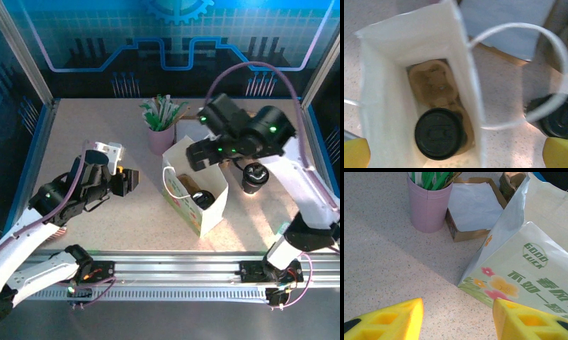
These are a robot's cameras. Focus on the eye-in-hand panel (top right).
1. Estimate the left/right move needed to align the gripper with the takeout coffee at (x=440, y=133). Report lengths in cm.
Left by 2.4 centimetres
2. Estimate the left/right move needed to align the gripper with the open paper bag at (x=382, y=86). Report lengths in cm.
Left by 10.0 centimetres
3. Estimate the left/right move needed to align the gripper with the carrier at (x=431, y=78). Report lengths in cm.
Left by 5.6 centimetres
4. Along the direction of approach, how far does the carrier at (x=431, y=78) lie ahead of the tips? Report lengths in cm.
About 30.6 centimetres
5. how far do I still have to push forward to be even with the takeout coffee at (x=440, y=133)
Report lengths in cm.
About 15.3 centimetres
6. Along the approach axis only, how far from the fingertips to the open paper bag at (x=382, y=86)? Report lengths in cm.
About 14.3 centimetres
